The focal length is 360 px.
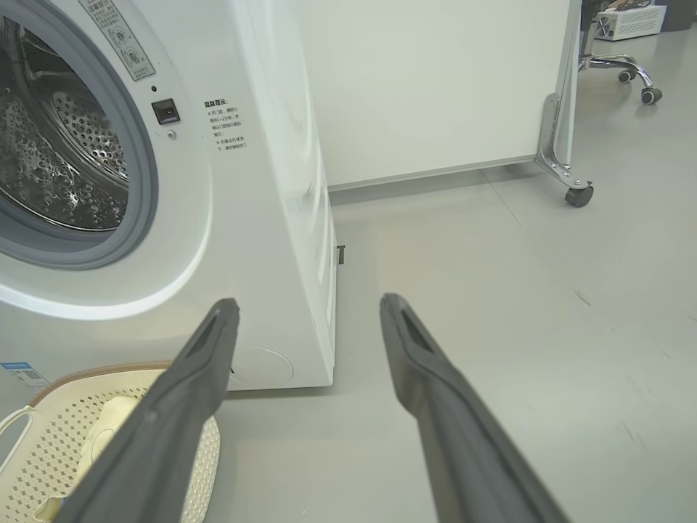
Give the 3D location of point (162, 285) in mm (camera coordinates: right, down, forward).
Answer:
(-242, 31, 446)

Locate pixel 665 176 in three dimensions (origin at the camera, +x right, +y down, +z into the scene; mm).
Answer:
(774, -208, 941)

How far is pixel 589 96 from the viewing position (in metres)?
1.458

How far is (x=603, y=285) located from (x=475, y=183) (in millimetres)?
462

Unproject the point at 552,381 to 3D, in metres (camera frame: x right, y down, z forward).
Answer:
(0.295, 0.175, 0.555)

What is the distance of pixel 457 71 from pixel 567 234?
1.451 ft

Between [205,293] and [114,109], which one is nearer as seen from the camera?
[114,109]

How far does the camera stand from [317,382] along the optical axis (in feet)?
1.801

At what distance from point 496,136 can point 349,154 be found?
0.375 meters

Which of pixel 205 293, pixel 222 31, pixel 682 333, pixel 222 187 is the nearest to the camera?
pixel 222 31

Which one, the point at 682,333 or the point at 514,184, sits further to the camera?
the point at 514,184

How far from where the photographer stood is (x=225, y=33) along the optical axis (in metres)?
0.269

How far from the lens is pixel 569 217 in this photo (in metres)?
0.869

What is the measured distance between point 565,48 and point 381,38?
420 millimetres

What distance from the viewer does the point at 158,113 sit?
31.6 centimetres

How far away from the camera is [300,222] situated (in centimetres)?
40.8

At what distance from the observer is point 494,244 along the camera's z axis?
0.830 m

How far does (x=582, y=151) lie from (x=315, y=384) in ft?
3.459

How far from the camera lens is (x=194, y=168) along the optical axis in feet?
1.144

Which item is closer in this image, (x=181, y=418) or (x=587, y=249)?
(x=181, y=418)

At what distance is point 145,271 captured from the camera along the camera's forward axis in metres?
0.438

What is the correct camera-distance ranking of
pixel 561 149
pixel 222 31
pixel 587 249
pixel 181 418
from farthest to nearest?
pixel 561 149
pixel 587 249
pixel 222 31
pixel 181 418

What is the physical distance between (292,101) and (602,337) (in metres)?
0.590
